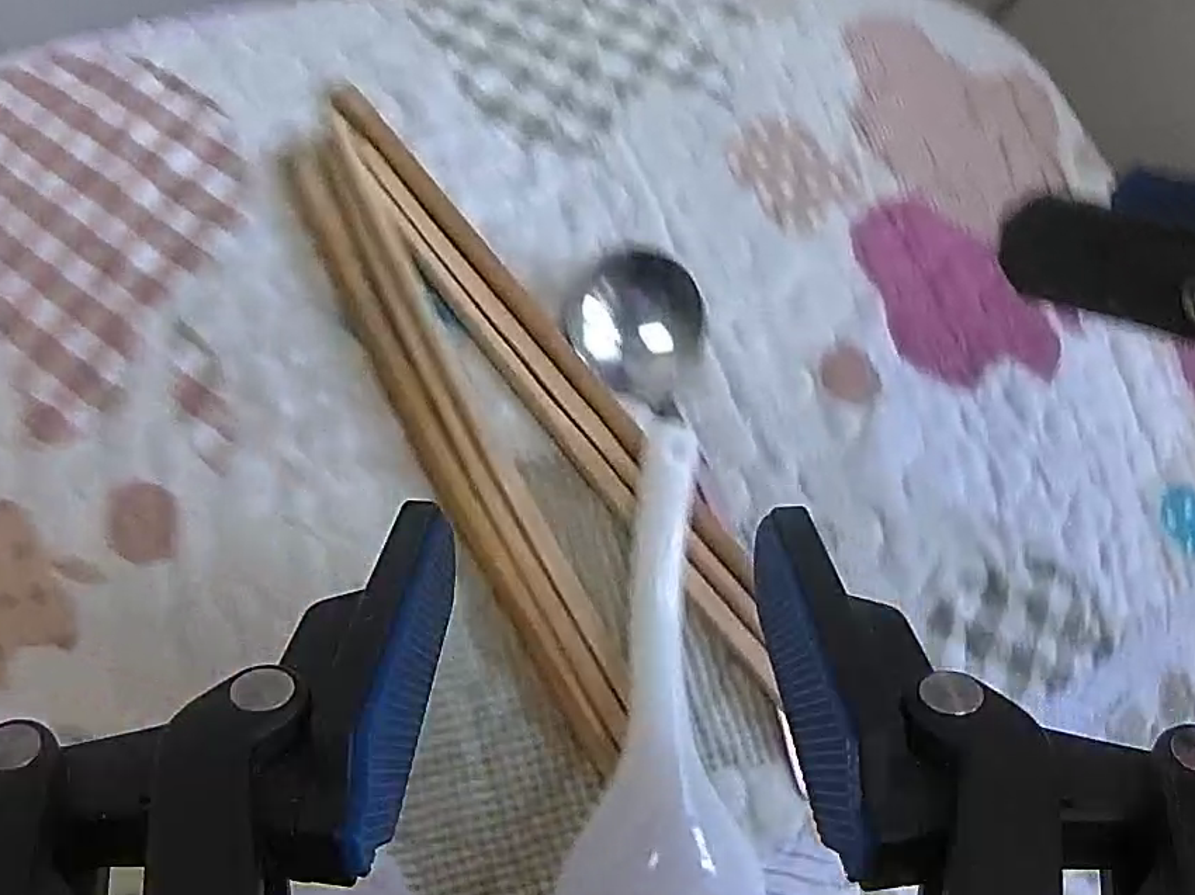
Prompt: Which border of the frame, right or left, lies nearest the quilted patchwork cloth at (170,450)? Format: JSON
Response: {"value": "left"}

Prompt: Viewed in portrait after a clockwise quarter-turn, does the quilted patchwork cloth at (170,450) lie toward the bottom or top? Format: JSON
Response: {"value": "top"}

